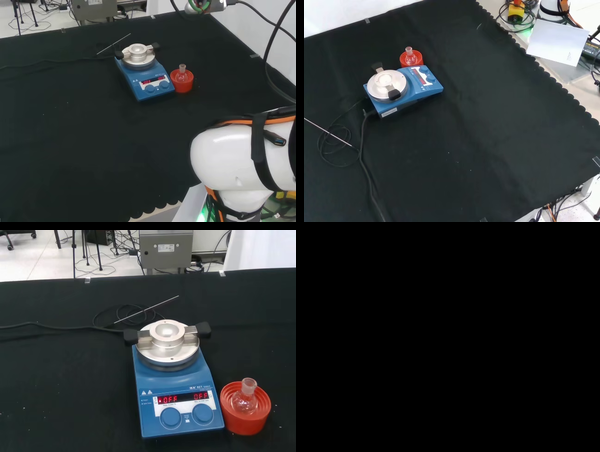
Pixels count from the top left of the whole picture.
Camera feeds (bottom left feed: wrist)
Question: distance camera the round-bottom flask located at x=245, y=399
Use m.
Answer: 0.541 m

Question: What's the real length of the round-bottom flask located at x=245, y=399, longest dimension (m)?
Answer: 0.070 m

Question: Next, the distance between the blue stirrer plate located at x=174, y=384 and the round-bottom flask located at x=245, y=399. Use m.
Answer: 0.136 m

